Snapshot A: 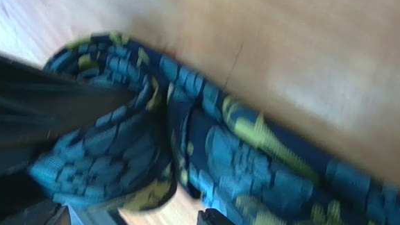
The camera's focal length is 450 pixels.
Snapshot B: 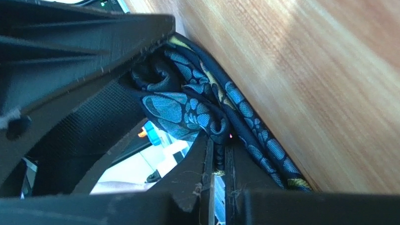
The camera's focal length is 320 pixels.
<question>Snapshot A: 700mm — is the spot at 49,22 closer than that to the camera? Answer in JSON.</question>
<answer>{"estimate": true}</answer>
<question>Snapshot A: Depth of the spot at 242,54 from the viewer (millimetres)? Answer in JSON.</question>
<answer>{"estimate_mm": 135}</answer>
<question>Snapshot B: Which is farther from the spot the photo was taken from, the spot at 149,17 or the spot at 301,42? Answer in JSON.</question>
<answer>{"estimate": "spot at 149,17"}</answer>
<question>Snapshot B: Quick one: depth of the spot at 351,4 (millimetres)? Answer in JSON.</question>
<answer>{"estimate_mm": 47}</answer>
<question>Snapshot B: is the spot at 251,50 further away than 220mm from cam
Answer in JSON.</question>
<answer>{"estimate": false}</answer>
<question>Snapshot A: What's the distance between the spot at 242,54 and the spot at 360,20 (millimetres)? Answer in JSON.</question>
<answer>{"estimate_mm": 41}</answer>
